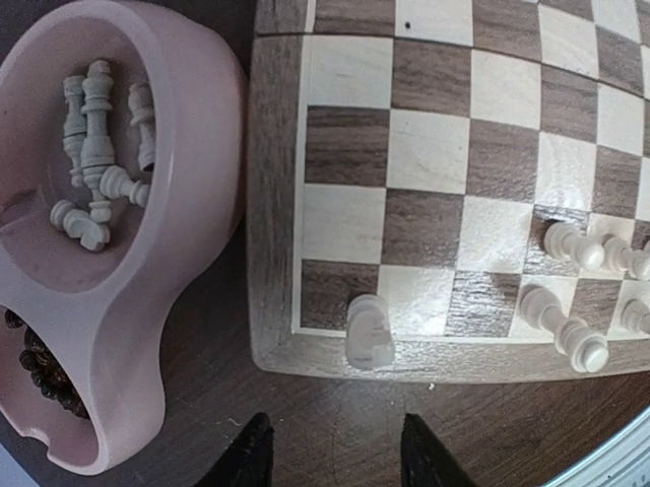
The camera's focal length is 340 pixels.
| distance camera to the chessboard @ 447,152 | 120 mm |
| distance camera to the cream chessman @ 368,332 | 110 mm |
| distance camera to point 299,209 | 129 mm |
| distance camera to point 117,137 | 141 mm |
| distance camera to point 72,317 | 122 mm |
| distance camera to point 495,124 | 115 mm |
